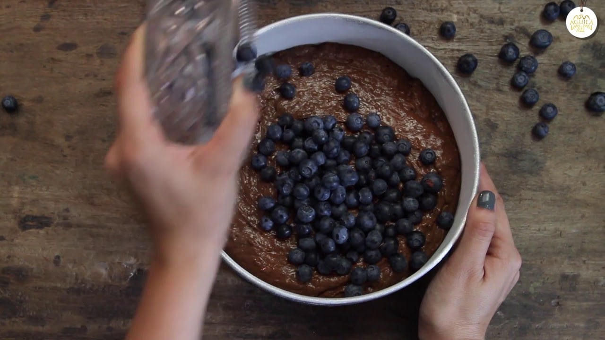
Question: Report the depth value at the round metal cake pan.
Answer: Approx. 0.631 metres

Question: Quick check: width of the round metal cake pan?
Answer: Approx. 0.237 metres

